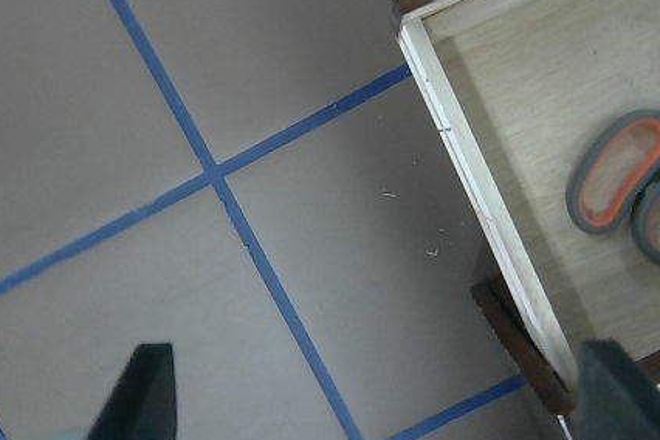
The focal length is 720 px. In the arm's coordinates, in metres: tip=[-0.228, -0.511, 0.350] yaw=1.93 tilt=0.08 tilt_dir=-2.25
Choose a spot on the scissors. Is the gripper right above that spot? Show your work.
Scissors: at (648, 168)
Going straight down, the gripper lands at: (356, 218)
Gap right in the image ≈ 0.153 m
Gap up in the image ≈ 0.043 m
Image right, in the arm's axes = (cos(yaw), sin(yaw)) = (cos(1.93), sin(1.93)) = (-0.352, 0.936)
Image up, in the arm's axes = (-sin(yaw), cos(yaw)) = (-0.936, -0.352)
Move = gap right × image right + gap up × image up = 0.153 × (-0.352, 0.936) + 0.043 × (-0.936, -0.352) = (-0.094, 0.128) m
New position = tip + move = (-0.228, -0.511) + (-0.094, 0.128) = (-0.322, -0.383) m
Distance to move = √((-0.094)² + 0.128²) = 0.159 m
Lined up (within 0.02 m)? 0.159 ≥ 0.02, so no
